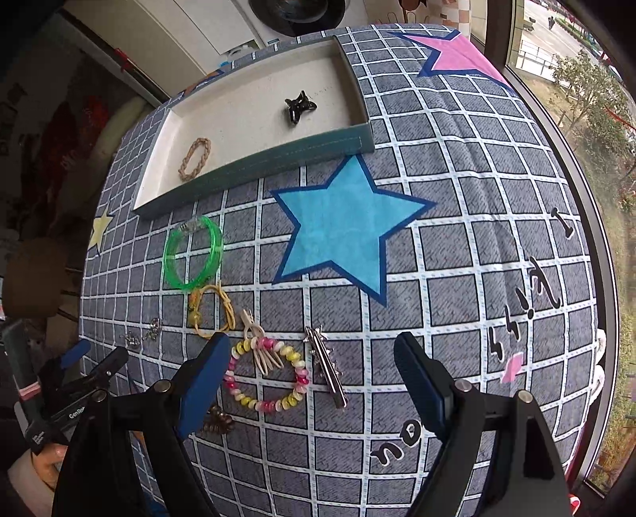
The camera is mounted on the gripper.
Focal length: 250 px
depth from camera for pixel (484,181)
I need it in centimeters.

15.6cm

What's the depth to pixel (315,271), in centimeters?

18.7cm

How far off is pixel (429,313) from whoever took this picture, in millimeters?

154mm

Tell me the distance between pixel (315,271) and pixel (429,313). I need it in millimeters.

90mm

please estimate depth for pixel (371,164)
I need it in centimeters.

19.2cm

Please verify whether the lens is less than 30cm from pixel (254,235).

yes

